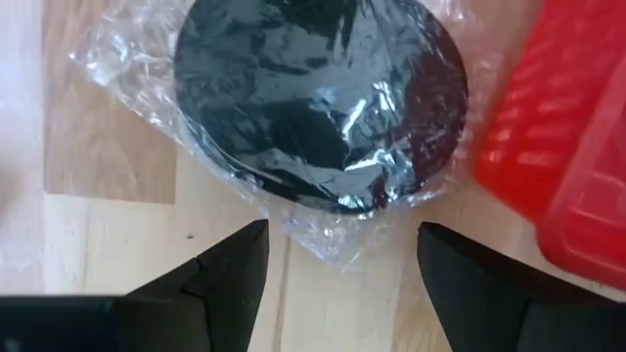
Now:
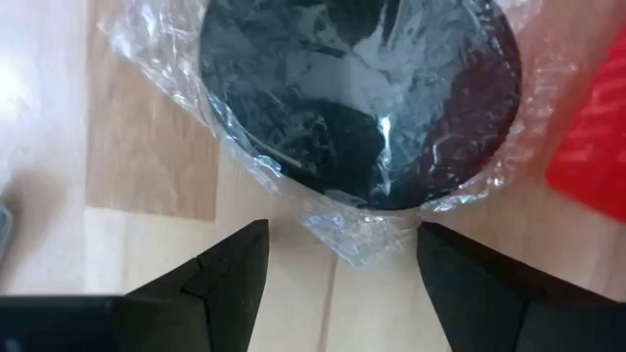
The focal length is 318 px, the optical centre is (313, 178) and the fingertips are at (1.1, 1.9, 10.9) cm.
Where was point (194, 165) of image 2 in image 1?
[153, 150]
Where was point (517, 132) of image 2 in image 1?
[465, 132]
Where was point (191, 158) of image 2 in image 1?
[150, 143]
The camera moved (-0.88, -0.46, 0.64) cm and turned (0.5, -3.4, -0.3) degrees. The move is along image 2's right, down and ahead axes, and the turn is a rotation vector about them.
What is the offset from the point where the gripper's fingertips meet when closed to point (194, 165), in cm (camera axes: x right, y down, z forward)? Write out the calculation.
Same point in image 1: (153, 150)
Lens distortion: small
Corrected for the turn = (153, 150) rotated by (-0.5, 3.4, 0.3) degrees = (176, 153)
Parallax in x = 176 - 194 = -18 px
Pixels from centre = 176 - 313 = -137 px
Depth = (focal length * move right - pixels from centre * move ahead) / parallax = (318 * (-0.88) - (-137) * 0.64) / (-18) = (-279.84 - (-87.68)) / (-18) = -192.16 / (-18) = 10.7 cm
Right of the camera = (x - centre x) * depth / focal length = (194 - 313) * 10.7 / 318 = -4.0 cm
Down from the camera = (y - centre y) * depth / focal length = (165 - 178) * 10.7 / 318 = -0.4 cm
From the fingertips = (right, down, depth) - fingertips = (-4.0, -0.4, 10.7) - (1.1, 1.9, 10.9) = (-5.1, -2.3, -0.2) cm
Between the fingers? no
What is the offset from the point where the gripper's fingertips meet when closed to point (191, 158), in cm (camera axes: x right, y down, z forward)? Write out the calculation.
Same point in image 1: (150, 143)
Lens distortion: small
Corrected for the turn = (150, 143) rotated by (-0.5, 3.4, 0.3) degrees = (173, 146)
Parallax in x = 173 - 191 = -18 px
Pixels from centre = 173 - 313 = -140 px
Depth = (focal length * move right - pixels from centre * move ahead) / parallax = (318 * (-0.88) - (-140) * 0.64) / (-18) = (-279.84 - (-89.6)) / (-18) = -190.24 / (-18) = 10.6 cm
Right of the camera = (x - centre x) * depth / focal length = (191 - 313) * 10.6 / 318 = -4.1 cm
Down from the camera = (y - centre y) * depth / focal length = (158 - 178) * 10.6 / 318 = -0.7 cm
From the fingertips = (right, down, depth) - fingertips = (-4.1, -0.7, 10.6) - (1.1, 1.9, 10.9) = (-5.2, -2.6, -0.3) cm
Between the fingers? no
